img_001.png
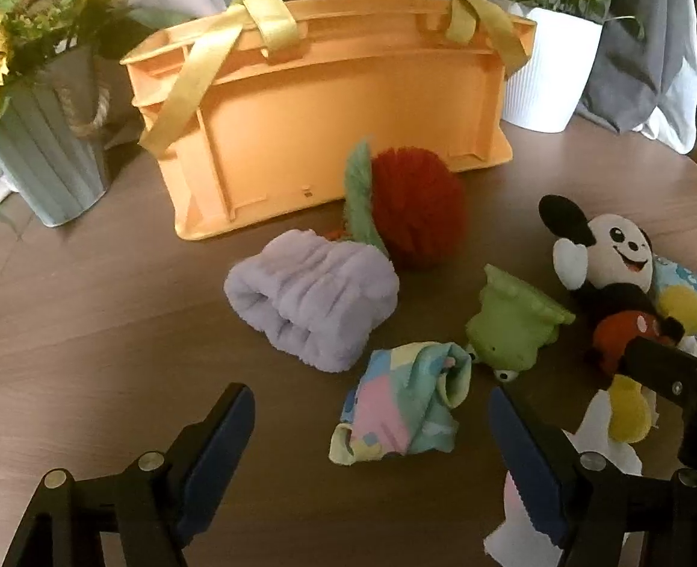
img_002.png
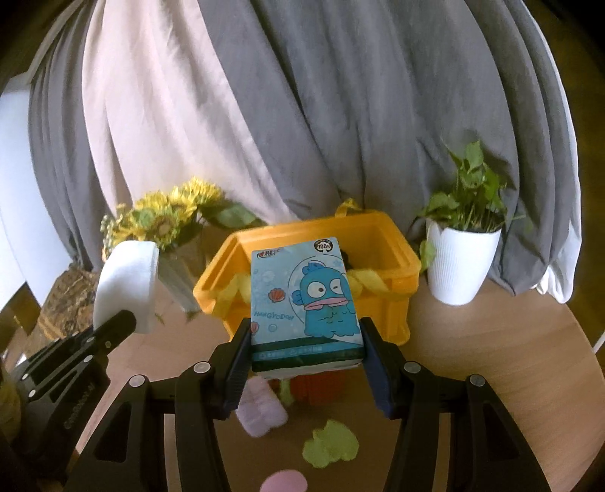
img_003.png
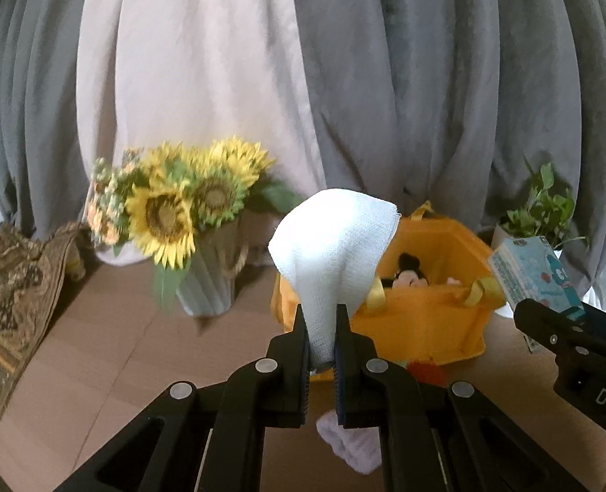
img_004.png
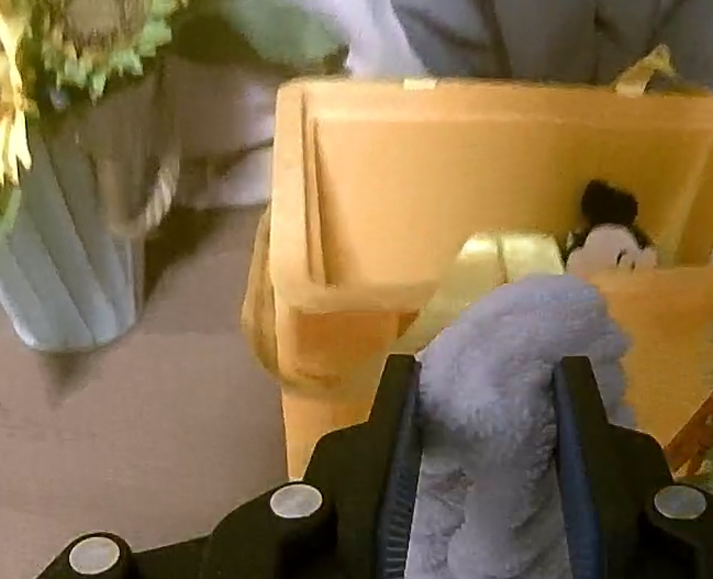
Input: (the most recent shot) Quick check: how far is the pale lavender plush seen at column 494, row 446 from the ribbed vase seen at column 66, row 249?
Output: 11 inches.
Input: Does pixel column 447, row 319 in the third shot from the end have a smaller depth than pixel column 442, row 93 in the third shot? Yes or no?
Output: Yes.
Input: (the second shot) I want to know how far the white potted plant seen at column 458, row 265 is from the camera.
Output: 12 inches.
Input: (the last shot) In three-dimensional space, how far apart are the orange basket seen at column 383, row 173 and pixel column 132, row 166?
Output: 6 inches.
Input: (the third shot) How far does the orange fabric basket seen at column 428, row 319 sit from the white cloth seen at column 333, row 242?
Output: 9 inches.
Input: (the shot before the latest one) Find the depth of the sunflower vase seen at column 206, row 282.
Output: 15 inches.
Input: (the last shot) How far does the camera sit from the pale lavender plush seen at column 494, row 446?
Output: 4 inches.
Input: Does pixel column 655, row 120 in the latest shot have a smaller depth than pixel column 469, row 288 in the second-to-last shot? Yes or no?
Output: No.
